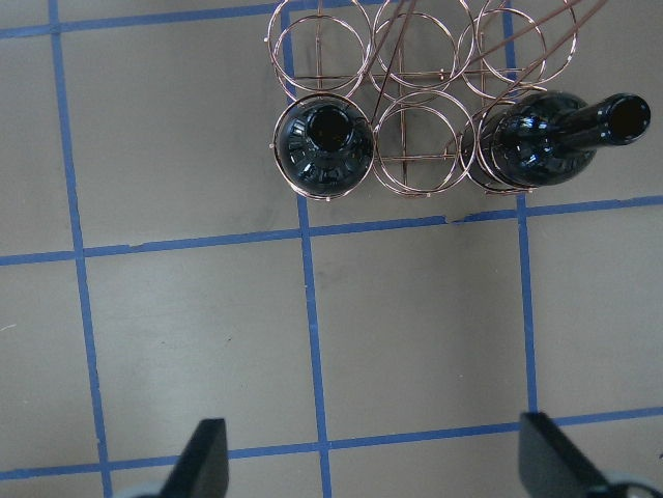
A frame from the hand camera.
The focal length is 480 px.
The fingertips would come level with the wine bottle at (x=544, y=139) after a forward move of 19 cm.
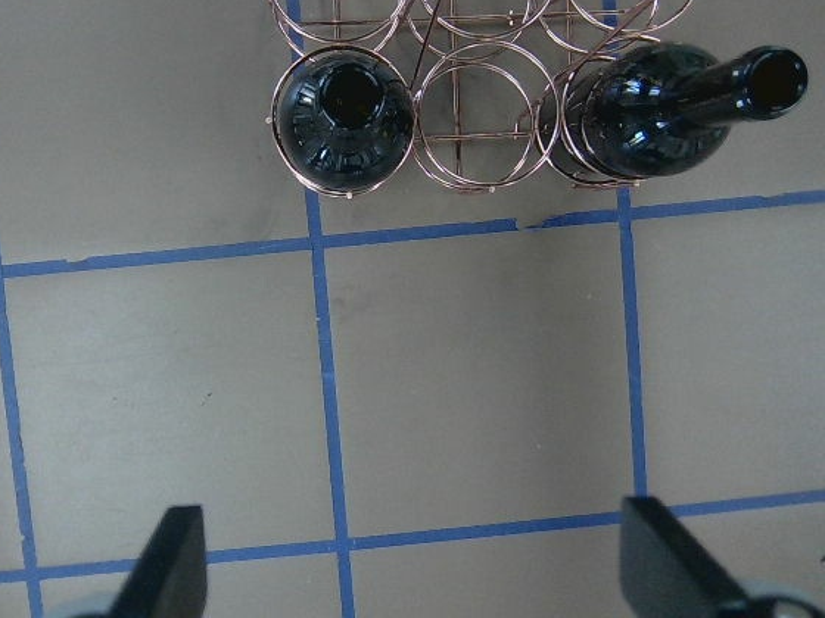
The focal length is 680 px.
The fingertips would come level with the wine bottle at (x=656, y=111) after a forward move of 19 cm.
